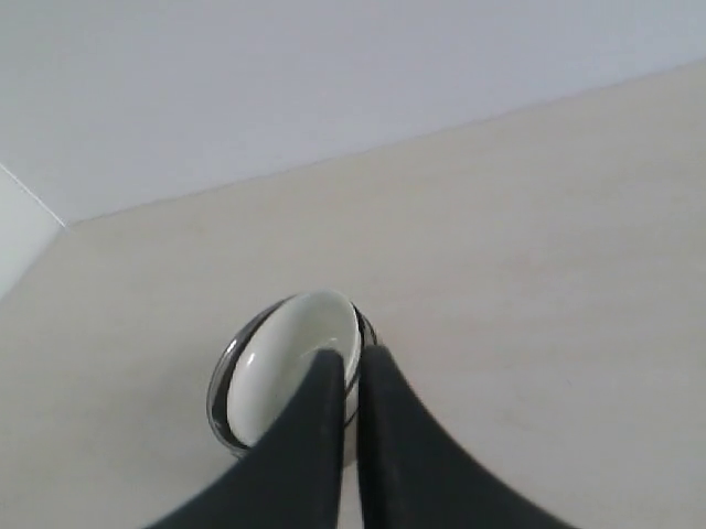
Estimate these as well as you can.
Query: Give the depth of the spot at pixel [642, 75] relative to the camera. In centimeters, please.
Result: 58.9cm
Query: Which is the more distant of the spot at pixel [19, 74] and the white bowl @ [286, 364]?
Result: the spot at pixel [19, 74]
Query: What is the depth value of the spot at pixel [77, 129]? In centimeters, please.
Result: 86.5cm
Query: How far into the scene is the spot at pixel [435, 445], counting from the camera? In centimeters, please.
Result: 7.9cm
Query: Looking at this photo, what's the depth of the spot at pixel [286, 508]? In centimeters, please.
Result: 6.2cm
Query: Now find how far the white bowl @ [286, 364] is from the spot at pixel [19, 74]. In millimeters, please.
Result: 653mm
